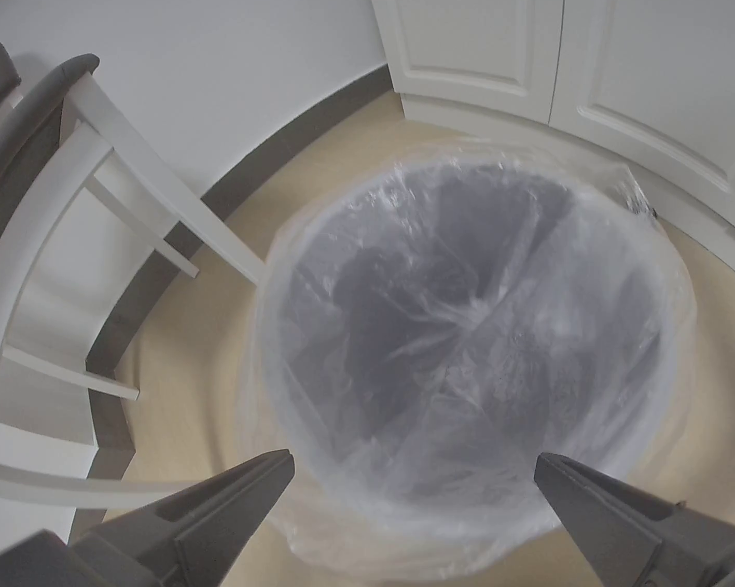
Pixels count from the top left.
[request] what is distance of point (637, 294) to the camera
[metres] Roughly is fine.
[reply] 0.10m
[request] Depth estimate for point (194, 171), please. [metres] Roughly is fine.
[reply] 0.59m
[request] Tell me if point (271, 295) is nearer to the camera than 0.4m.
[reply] Yes
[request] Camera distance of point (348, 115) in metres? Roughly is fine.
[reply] 0.80m
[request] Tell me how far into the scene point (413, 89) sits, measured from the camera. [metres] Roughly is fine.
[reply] 0.57m
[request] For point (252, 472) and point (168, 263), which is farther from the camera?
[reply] Point (168, 263)
